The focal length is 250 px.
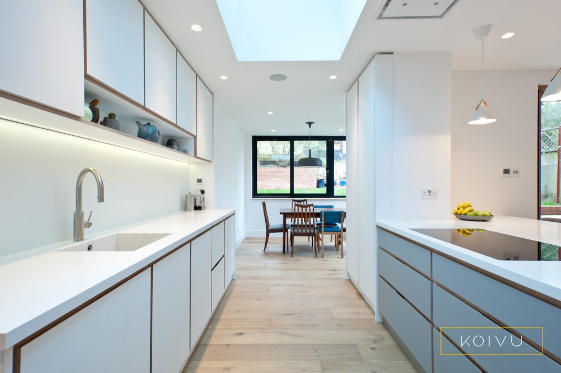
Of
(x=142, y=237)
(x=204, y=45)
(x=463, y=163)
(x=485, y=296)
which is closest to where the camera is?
(x=485, y=296)

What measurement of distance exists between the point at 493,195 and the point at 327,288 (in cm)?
209

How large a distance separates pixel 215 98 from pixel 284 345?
3.08 metres

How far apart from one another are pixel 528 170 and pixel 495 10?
71.3 inches

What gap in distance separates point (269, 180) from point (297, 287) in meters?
3.56

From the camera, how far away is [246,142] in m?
6.20

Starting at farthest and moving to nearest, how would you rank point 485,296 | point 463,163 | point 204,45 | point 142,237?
point 463,163 → point 204,45 → point 142,237 → point 485,296

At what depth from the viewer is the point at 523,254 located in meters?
1.12

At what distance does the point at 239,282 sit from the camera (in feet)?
10.5

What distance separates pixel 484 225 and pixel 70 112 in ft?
9.06

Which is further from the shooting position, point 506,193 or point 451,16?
point 506,193

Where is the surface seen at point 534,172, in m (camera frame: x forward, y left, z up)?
(2.67, -2.71, 0.15)

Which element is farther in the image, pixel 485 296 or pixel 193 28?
pixel 193 28

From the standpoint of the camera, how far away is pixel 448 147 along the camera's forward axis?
2.31 m

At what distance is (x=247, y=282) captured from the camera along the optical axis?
10.6 ft

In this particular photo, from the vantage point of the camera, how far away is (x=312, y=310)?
8.23 ft

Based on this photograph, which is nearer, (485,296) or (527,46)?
(485,296)

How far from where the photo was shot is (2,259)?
1.05 meters

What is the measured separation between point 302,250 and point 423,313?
3.47 meters

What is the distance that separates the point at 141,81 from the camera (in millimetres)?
1623

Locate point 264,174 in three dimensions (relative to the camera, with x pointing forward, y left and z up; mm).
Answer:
(6320, 394, 304)

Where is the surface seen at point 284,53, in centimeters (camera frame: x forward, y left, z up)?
(244, -4, 130)

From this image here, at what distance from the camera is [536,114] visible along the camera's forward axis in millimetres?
2664
